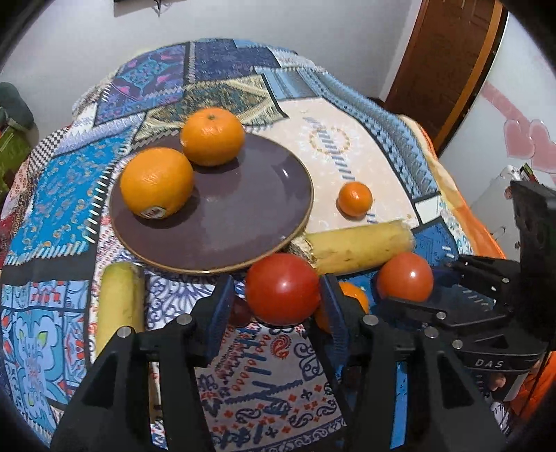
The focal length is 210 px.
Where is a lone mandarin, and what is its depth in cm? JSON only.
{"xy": [354, 200], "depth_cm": 18.9}
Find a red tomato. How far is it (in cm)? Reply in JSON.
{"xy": [282, 288], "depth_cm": 11.2}
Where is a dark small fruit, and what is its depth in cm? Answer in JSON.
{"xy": [240, 313], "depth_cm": 13.0}
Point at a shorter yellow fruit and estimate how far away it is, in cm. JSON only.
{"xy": [120, 302], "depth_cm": 9.7}
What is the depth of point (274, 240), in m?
0.16
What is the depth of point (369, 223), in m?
0.20
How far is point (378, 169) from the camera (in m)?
0.24
